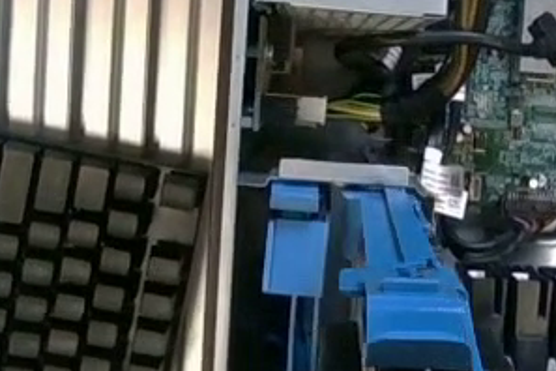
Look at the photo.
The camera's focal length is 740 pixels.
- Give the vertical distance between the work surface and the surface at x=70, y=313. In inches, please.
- 1.2 inches
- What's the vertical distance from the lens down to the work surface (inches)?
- 16.0 inches
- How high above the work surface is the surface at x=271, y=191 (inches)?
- 6.2 inches
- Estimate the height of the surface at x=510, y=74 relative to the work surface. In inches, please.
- 0.6 inches
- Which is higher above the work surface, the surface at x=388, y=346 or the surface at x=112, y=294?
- the surface at x=388, y=346
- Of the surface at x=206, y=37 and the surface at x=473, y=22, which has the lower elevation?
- the surface at x=206, y=37
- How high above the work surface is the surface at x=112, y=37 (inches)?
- 0.0 inches
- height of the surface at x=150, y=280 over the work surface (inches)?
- 1.3 inches
